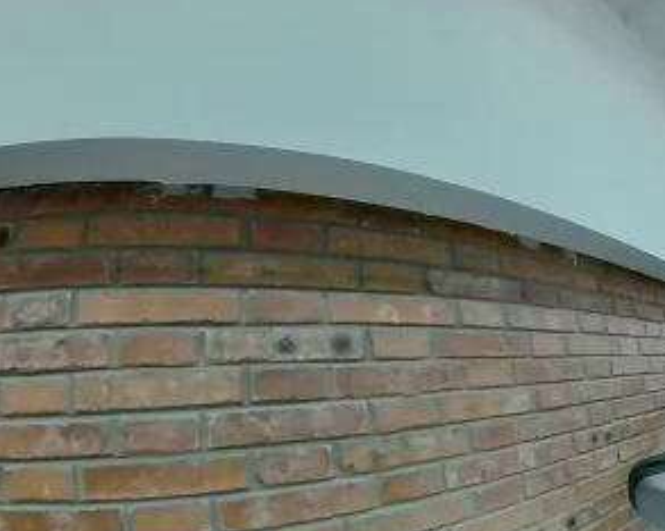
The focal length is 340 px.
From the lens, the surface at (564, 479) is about 0.525 metres away.
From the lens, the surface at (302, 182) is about 0.558 metres away.
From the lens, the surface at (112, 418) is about 0.440 metres away.
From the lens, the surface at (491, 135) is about 0.604 metres away.
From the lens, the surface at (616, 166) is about 0.737 metres away.
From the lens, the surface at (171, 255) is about 0.546 metres away.
